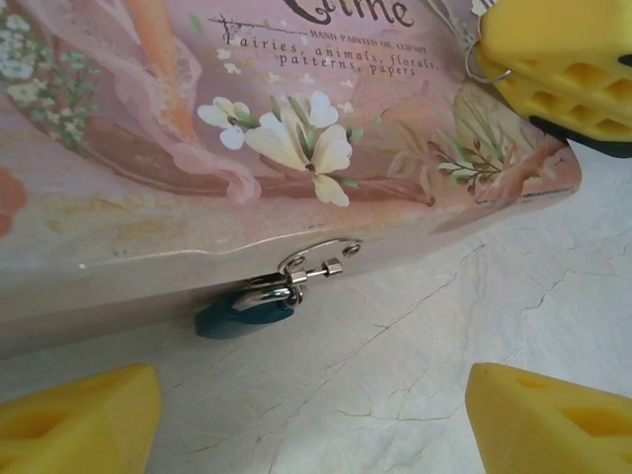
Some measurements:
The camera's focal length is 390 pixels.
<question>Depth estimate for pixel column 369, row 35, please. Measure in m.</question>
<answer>0.118 m.</answer>
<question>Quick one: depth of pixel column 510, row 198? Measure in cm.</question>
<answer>11.8 cm.</answer>
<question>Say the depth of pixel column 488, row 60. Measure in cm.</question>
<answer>12.1 cm.</answer>
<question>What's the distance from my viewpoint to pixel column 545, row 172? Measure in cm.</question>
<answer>13.2 cm.</answer>
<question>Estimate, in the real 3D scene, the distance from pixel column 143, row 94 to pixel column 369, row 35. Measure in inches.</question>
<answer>3.0 in.</answer>
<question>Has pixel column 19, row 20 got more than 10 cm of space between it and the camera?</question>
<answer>Nope.</answer>
